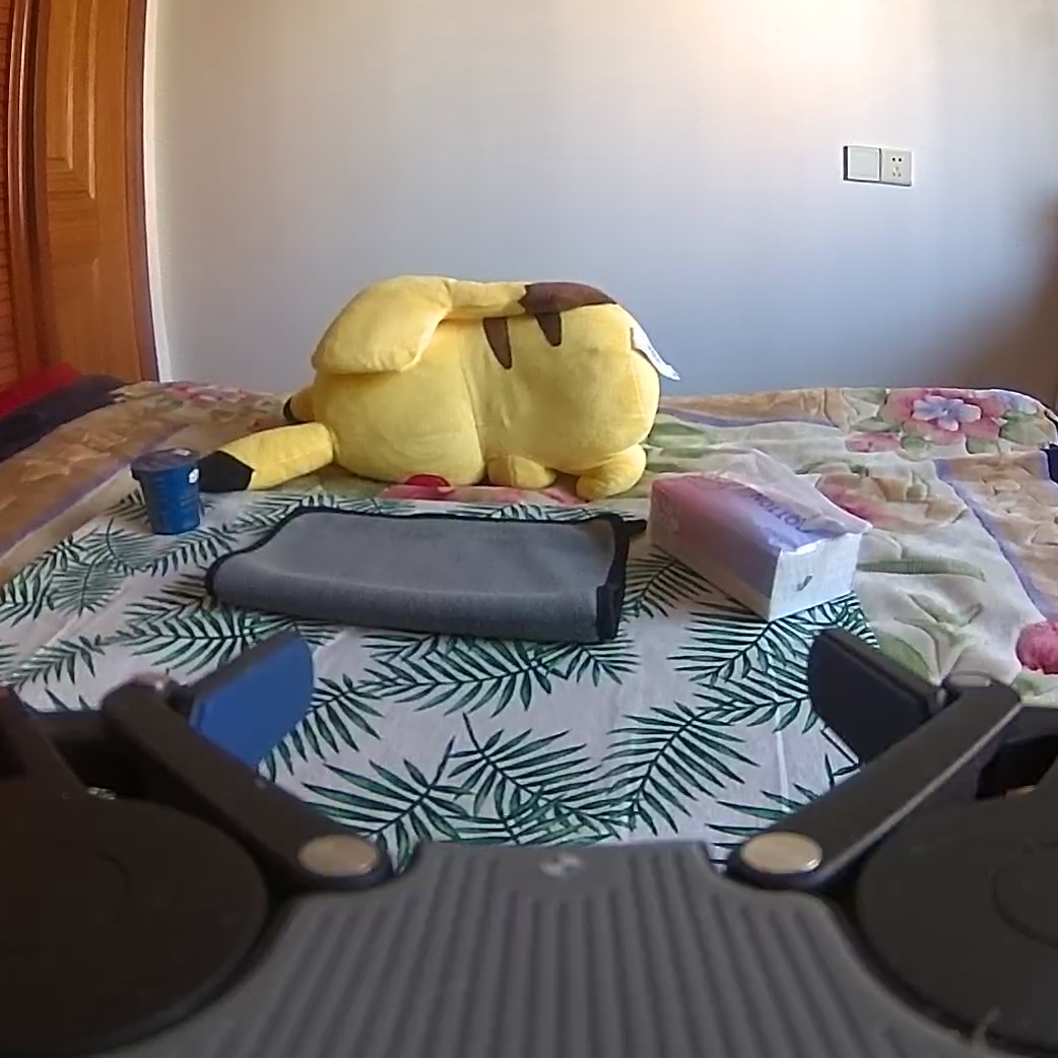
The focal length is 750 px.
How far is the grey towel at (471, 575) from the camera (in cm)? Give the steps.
Actual size ≈ 30.1 cm
Endpoints: (211, 570), (625, 579)
Size in the image = √((625 - 211)² + (579 - 570)²) = 414 px
Distance from the camera = focal length × actual size / size in the image = 750 × 30.1 / 414 = 54.5 cm
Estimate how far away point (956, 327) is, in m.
1.65
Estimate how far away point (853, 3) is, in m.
1.45
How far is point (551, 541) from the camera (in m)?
0.60
